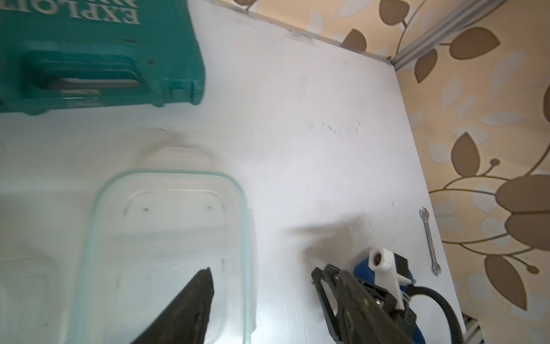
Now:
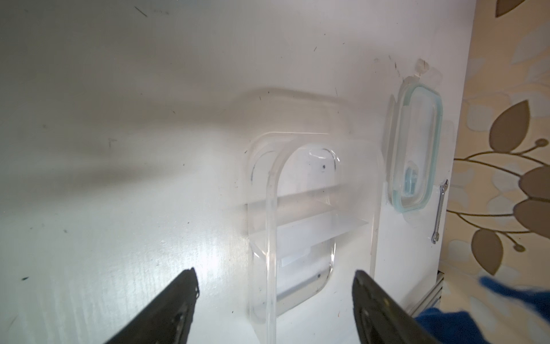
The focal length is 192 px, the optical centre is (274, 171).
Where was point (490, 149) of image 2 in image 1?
[458, 175]
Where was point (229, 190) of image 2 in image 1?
[207, 214]
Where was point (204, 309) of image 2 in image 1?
hidden
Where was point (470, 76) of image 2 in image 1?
[419, 123]
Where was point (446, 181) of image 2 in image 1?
[425, 209]
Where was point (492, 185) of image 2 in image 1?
[476, 208]
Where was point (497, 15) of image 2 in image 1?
[418, 82]
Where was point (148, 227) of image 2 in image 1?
[156, 235]
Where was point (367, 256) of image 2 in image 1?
hidden
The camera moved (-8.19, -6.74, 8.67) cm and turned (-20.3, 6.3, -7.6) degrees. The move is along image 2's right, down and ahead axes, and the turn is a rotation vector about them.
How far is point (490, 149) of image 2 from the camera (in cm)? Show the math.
Same point in image 1: (458, 175)
Lens distortion: small
Without the rotation = (458, 175) rotated by (20.3, -6.3, 7.6) degrees = (429, 130)
Disparity in x = 429 − 490 = -61 px
Pixels from centre = 429 − 274 = 155 px
Depth = (focal length × move right − pixels from centre × move ahead) ÷ disparity = (192 × (-8.19) − 155 × 8.67) ÷ (-61) = (-1572.48 − 1343.85) ÷ (-61) = -2916.33 ÷ (-61) = 47.8 cm
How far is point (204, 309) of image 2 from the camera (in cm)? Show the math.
Same point in image 1: hidden, so can't triangulate
Depth by eye ≈ 17.1 cm
